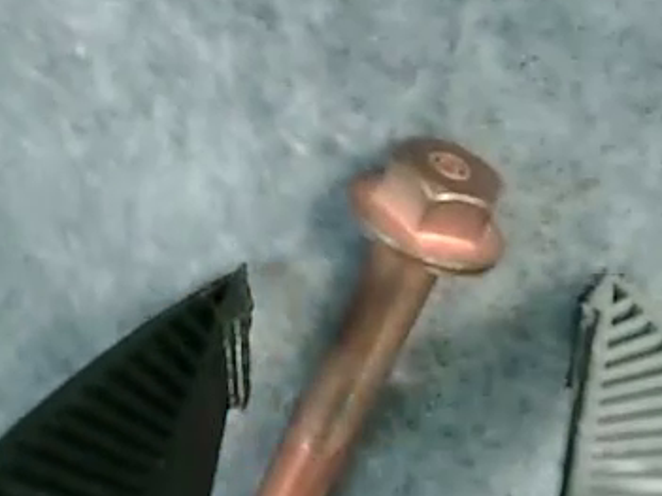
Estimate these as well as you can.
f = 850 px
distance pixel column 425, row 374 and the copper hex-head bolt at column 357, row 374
About 1.2cm.
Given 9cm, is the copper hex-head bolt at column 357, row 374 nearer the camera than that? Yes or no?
No.
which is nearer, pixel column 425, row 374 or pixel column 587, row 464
Pixel column 587, row 464.
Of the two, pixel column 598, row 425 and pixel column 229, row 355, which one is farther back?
Pixel column 229, row 355.
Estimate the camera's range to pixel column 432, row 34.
About 10.4cm.
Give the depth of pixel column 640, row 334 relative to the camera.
About 10.5cm.
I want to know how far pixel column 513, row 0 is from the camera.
About 10.2cm.
